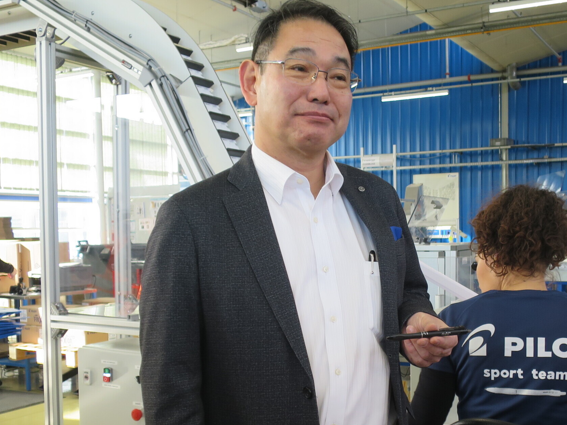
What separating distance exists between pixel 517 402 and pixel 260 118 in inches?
36.9

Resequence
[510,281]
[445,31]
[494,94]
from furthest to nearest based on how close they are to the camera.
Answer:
1. [494,94]
2. [445,31]
3. [510,281]

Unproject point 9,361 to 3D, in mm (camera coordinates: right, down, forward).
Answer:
(-2411, 1321, 5538)

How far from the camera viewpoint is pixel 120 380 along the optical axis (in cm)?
261

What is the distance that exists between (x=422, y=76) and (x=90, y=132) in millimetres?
11257

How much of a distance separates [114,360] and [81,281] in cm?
71

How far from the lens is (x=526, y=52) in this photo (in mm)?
11465

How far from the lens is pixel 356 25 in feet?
37.0

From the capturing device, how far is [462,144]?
12901 millimetres

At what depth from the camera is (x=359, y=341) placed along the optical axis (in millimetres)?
1082

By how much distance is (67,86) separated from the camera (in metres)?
4.11

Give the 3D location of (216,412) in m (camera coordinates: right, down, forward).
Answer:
(-0.11, 0.34, 1.03)

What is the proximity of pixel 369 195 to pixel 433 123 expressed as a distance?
12.6 meters

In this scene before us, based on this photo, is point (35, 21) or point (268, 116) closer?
point (268, 116)

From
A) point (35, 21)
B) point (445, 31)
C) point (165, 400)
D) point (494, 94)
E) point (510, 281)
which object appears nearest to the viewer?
point (165, 400)

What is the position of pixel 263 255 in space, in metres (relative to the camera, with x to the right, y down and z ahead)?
(-0.03, 0.07, 1.01)

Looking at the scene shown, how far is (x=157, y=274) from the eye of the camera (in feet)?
3.29

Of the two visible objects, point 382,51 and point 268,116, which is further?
point 382,51

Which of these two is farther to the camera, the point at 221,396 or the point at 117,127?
the point at 117,127

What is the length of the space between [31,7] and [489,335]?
2631mm

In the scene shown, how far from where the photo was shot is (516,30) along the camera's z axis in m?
10.1

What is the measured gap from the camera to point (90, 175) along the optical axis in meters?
3.21

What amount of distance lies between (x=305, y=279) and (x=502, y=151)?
12239 millimetres
